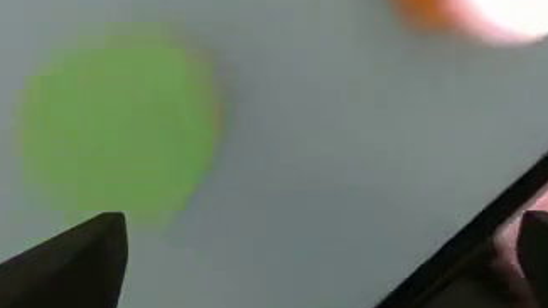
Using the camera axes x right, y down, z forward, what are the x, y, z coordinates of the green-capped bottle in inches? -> (-2.3, -0.2, 8.4)
